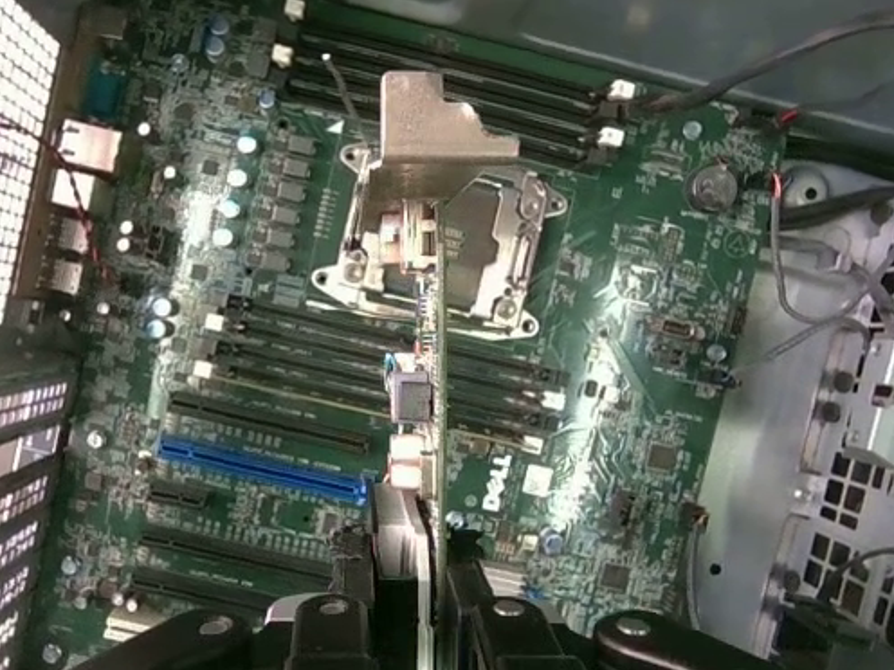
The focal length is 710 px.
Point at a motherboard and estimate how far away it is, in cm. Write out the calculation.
Pixel: (237, 325)
Endpoints: (56, 303), (711, 440)
Apparent size = √((711 - 56)² + (440 - 303)²) = 669 px
Actual size ≈ 29.7 cm
Depth = focal length × actual size / apparent size = 710 × 29.7 / 669 = 31.5 cm
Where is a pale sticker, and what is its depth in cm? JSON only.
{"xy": [538, 476], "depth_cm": 31.8}
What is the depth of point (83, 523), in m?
0.316
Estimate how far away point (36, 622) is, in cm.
31.7
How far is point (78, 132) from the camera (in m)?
0.279
